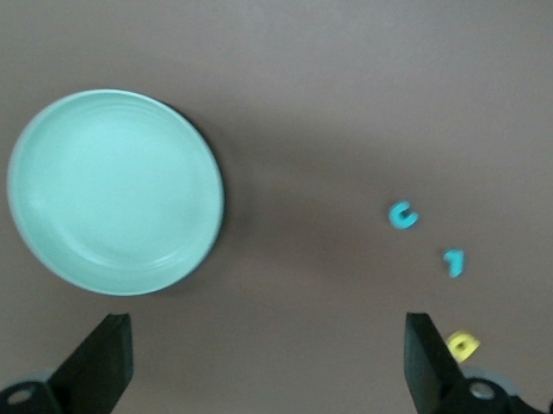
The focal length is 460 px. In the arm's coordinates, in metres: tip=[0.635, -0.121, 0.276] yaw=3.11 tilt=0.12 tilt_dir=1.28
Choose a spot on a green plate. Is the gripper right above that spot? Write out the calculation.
Green plate: at (117, 192)
Spot straight below the gripper: (297, 152)
Gap right in the picture ≈ -0.176 m
Gap up in the picture ≈ -0.038 m
Picture right, in the arm's axes = (cos(yaw), sin(yaw)) = (cos(3.11), sin(3.11)) = (-1.000, 0.032)
Picture up, in the arm's axes = (-sin(yaw), cos(yaw)) = (-0.032, -1.000)
Move = gap right · picture right + gap up · picture up = -0.176 · (-1.000, 0.032) + (-0.038) · (-0.032, -1.000) = (0.177, 0.032) m
Goal = tip + move = (0.635, -0.121) + (0.177, 0.032) = (0.812, -0.089) m
Distance to move = √(0.177² + 0.032²) = 0.180 m
Lined up (within 0.02 m)? 0.180 ≥ 0.02, so no
